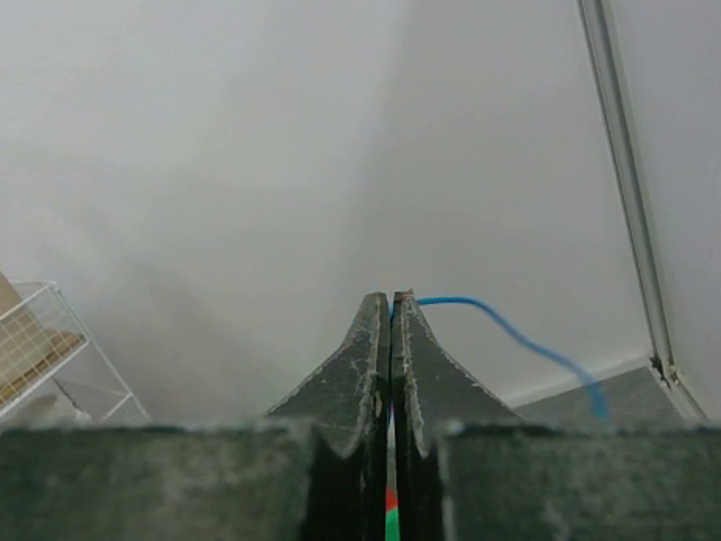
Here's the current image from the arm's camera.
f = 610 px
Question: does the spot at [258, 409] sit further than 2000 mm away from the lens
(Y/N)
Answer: N

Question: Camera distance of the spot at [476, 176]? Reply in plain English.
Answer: It's roughly 793 mm from the lens.

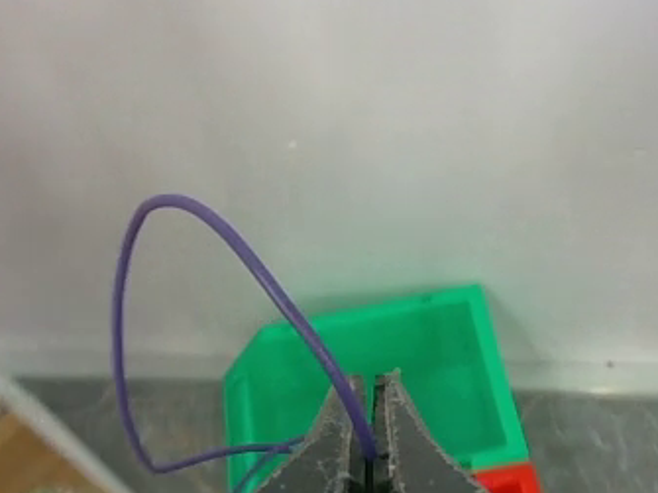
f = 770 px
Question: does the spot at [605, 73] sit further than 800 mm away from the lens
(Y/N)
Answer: N

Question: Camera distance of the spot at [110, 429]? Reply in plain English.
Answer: It's roughly 549 mm from the lens.

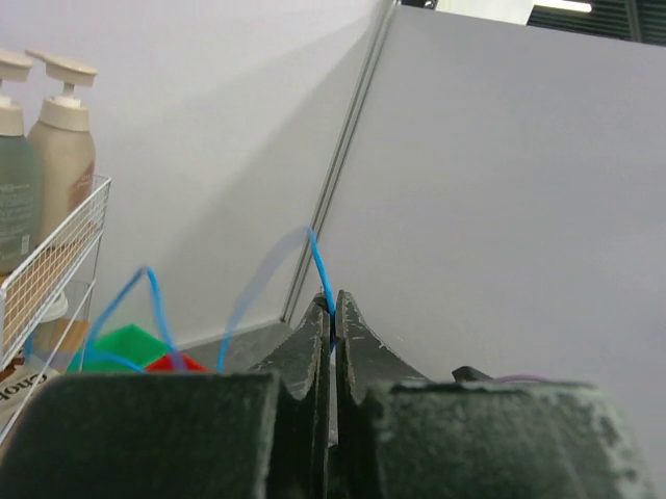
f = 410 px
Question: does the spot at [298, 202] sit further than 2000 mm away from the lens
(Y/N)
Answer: N

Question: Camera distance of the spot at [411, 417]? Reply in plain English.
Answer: It's roughly 32 mm from the lens.

